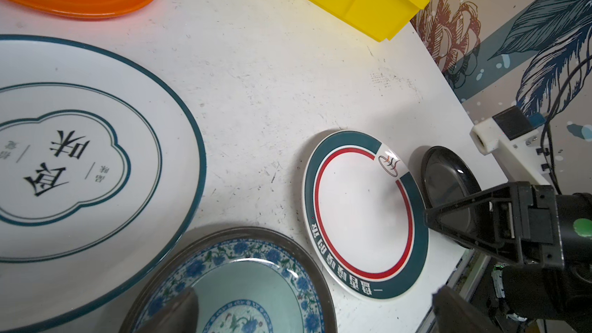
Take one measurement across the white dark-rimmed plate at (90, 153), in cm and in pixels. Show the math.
Physical size ≈ 17.5 cm
Edge pixels: (90, 46), (90, 310)
Size in pixels = 310 - 46 = 264 px
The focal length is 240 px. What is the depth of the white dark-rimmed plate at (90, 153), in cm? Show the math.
Depth = focal length · physical size / size in pixels = 240 · 17.5 / 264 = 15.9 cm
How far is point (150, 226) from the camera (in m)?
0.170
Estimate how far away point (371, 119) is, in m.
0.359
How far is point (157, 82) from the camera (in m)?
0.200
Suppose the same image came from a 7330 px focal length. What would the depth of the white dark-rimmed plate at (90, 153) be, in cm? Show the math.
Depth = focal length · physical size / size in pixels = 7330 · 17.5 / 264 = 485.9 cm
